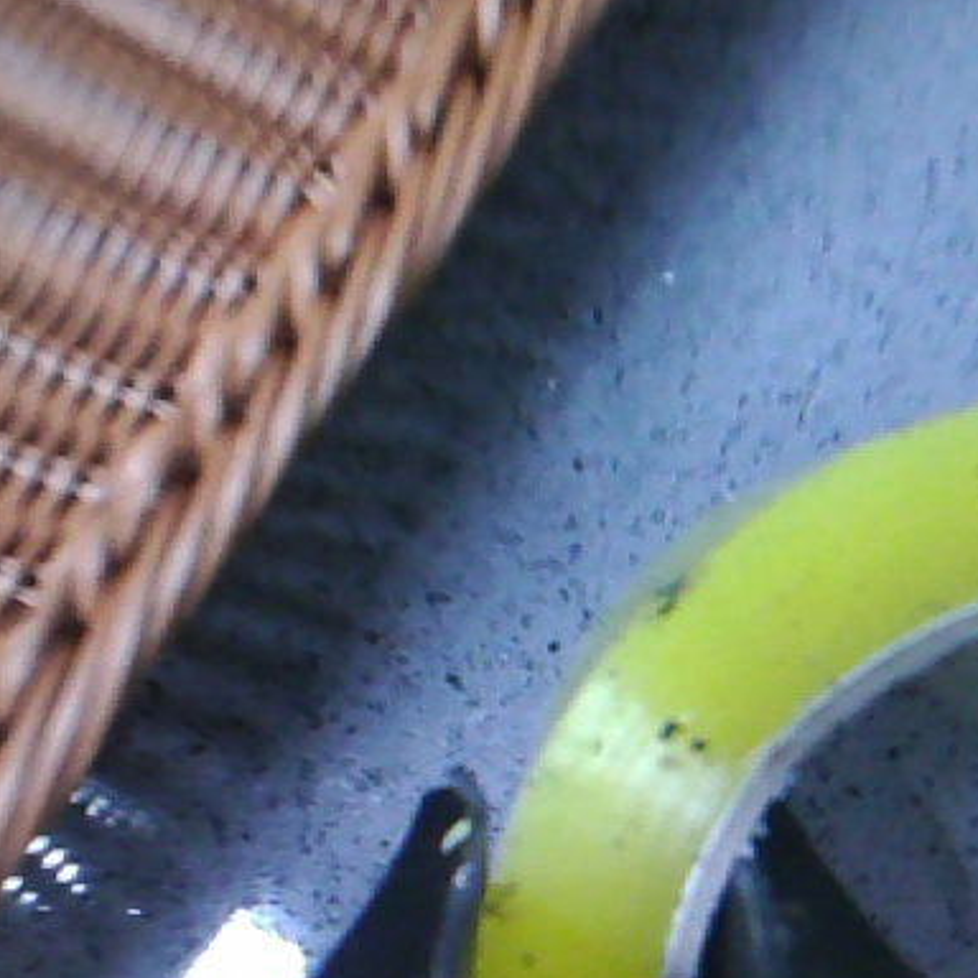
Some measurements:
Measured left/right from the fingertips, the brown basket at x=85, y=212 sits 8 centimetres to the left.
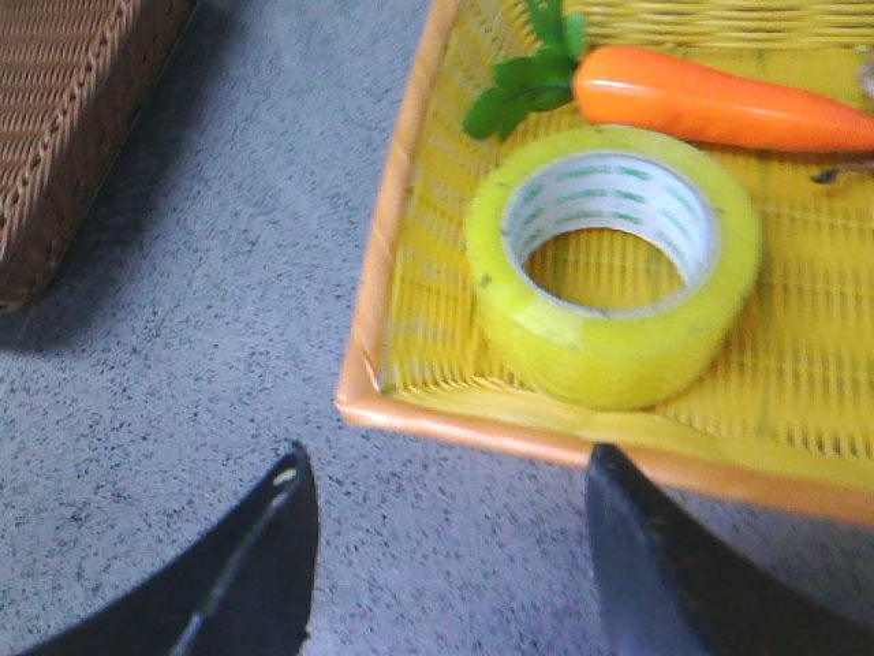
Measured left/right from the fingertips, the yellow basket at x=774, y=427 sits 14 centimetres to the right.
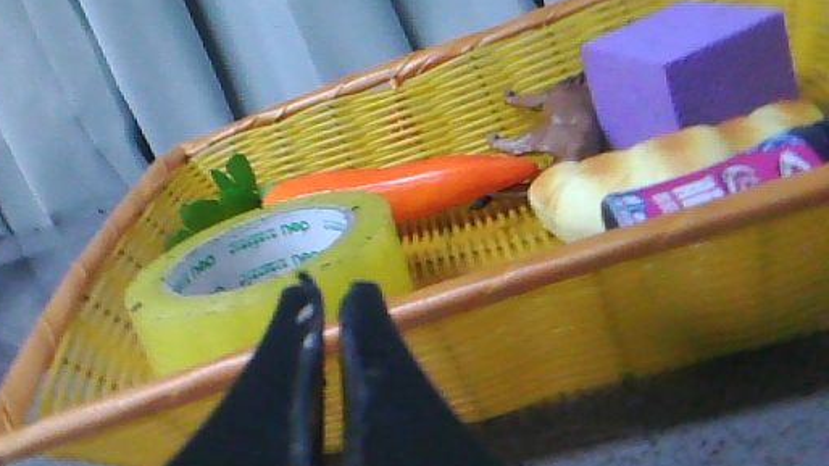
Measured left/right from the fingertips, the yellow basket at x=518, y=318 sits 6 centimetres to the right.
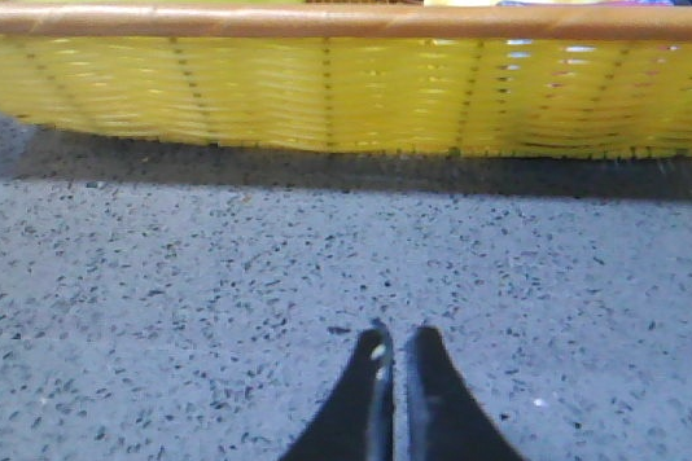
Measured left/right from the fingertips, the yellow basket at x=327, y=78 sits 2 centimetres to the left.
